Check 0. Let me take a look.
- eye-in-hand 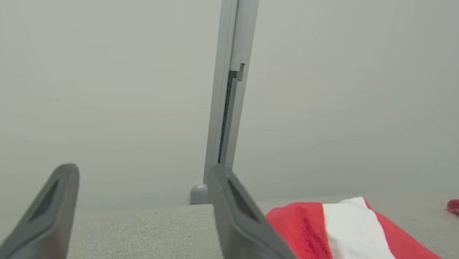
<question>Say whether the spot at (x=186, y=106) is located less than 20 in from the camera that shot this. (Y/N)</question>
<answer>N</answer>
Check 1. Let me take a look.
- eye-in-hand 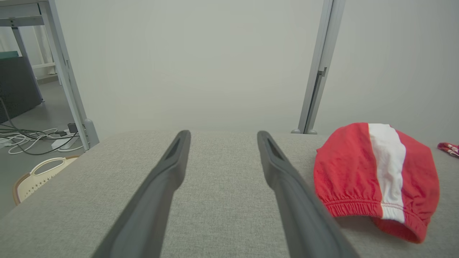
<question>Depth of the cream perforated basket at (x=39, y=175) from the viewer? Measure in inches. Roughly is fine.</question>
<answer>Approximately 27 in</answer>
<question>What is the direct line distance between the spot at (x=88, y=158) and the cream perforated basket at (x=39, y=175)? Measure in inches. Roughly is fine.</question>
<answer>Approximately 22 in</answer>
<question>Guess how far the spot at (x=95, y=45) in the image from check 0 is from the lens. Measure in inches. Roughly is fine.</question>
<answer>Approximately 23 in</answer>
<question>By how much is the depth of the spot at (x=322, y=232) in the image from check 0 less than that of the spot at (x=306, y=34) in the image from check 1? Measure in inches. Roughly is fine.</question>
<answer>15 in</answer>
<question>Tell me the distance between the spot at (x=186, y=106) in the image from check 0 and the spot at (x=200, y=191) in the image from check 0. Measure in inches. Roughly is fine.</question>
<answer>Approximately 8 in</answer>
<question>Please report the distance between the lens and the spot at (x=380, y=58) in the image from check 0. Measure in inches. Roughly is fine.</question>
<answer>Approximately 32 in</answer>
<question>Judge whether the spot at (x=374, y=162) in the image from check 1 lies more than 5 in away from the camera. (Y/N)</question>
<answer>Y</answer>
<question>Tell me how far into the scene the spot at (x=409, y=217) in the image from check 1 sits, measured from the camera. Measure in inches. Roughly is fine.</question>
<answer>Approximately 7 in</answer>
